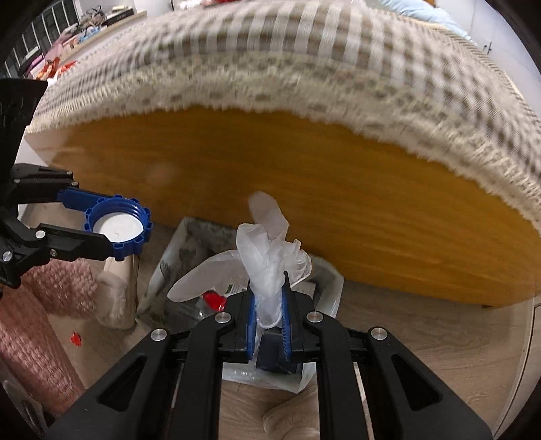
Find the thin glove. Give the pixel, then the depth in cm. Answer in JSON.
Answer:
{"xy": [266, 250], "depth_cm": 11.9}

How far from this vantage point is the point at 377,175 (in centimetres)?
12.3

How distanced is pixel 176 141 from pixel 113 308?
0.43m

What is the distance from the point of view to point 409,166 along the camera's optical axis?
104 millimetres

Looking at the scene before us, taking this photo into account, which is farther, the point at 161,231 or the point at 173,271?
the point at 161,231

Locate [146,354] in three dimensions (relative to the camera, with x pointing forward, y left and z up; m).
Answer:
(0.053, 0.043, -0.045)

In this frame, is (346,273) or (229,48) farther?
(346,273)

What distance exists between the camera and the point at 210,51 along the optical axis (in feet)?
0.28

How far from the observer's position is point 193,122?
131mm

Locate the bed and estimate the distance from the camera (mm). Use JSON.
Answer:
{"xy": [305, 175], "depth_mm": 150}

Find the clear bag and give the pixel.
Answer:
[324, 290]

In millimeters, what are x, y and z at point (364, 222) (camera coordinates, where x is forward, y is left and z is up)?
(178, -88, 2)

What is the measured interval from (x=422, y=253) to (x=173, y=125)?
276mm

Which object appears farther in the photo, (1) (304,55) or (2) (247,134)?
(2) (247,134)

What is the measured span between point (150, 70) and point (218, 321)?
162mm

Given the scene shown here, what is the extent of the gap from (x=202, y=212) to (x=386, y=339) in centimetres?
27.2

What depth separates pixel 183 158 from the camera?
0.584ft

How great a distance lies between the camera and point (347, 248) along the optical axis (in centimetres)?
24.2

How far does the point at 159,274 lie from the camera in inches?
11.15

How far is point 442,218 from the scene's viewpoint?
0.420ft
